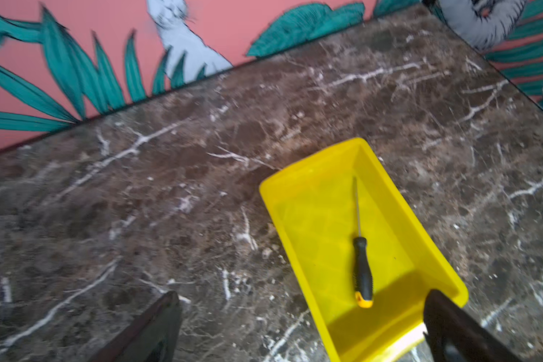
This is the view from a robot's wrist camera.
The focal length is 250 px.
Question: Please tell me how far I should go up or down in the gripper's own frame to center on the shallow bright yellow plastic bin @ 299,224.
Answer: 169mm down.

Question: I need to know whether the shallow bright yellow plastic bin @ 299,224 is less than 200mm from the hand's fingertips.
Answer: No.

